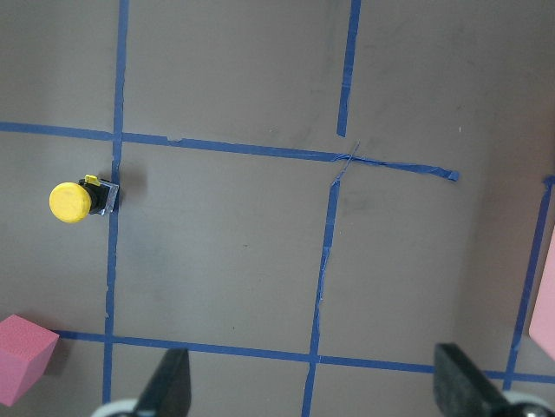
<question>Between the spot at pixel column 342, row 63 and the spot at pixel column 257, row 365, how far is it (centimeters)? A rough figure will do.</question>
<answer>36 cm</answer>
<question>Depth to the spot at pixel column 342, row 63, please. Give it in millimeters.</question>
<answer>426 mm</answer>
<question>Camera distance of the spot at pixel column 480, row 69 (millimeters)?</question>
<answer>426 mm</answer>
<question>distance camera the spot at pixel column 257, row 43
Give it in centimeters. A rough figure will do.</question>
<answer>42 cm</answer>
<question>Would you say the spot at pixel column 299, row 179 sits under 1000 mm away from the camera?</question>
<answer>yes</answer>
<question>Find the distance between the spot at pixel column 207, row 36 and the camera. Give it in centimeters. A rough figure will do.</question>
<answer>42 cm</answer>
